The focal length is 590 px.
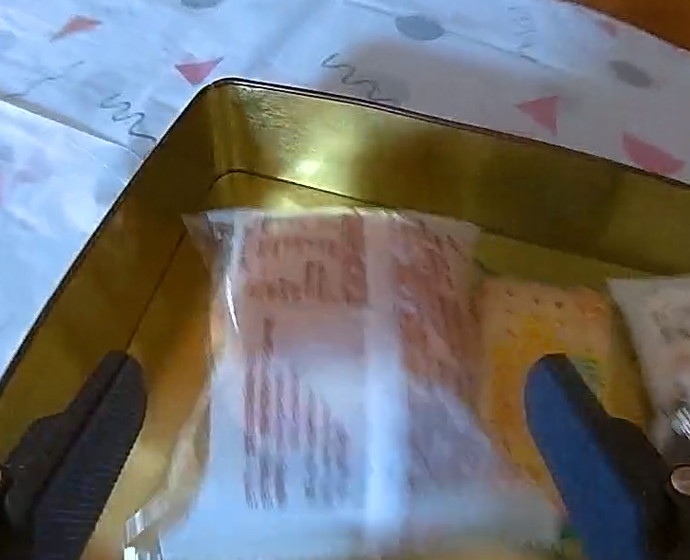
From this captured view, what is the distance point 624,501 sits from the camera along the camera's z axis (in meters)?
0.074

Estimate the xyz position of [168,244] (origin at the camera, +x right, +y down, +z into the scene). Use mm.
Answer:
(-65, -12, 209)

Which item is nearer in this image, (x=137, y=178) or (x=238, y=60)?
(x=137, y=178)

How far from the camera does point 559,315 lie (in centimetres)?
19.5

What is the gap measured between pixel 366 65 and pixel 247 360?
0.207 metres

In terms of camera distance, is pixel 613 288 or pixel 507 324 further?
pixel 613 288

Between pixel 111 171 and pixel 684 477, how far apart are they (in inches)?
9.51

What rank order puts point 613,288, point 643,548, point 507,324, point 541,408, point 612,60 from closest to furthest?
point 643,548 < point 541,408 < point 507,324 < point 613,288 < point 612,60

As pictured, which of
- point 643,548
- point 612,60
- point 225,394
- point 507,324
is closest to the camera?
point 643,548

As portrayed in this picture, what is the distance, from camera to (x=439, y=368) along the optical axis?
0.137 meters

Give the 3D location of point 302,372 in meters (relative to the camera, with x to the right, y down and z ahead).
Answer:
(-0.010, 0.022, 0.135)

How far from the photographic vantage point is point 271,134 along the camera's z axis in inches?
8.67

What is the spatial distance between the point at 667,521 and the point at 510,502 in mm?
65

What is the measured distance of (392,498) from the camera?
5.04 inches

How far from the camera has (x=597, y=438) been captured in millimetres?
88

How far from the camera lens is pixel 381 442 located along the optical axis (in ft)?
0.424

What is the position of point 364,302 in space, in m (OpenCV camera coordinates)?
(0.005, 0.006, 0.147)

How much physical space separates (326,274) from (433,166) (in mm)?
84

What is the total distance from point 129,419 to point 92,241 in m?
0.076

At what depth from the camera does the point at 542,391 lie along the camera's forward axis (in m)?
0.110

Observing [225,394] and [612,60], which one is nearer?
[225,394]

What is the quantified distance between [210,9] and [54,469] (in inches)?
12.23

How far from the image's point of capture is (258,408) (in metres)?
0.132
